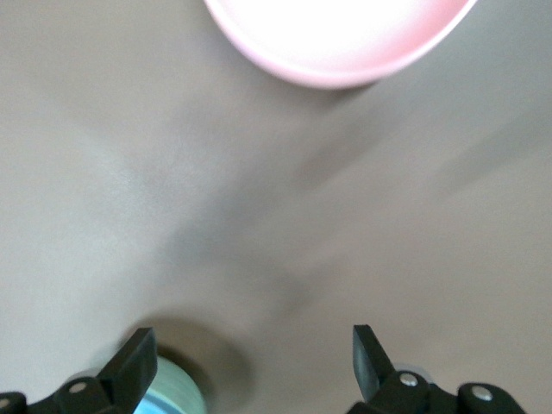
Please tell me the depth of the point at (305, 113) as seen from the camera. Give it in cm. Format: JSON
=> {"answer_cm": 22.4}
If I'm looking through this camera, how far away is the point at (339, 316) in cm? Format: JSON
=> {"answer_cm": 28.5}
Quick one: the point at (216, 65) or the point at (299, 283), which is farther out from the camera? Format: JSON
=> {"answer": "point at (299, 283)"}
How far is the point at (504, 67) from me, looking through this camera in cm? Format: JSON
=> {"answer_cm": 20.1}
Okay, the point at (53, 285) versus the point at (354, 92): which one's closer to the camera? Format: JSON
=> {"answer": "point at (354, 92)"}
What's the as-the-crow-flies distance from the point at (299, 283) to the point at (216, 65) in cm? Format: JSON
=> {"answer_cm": 17.6}
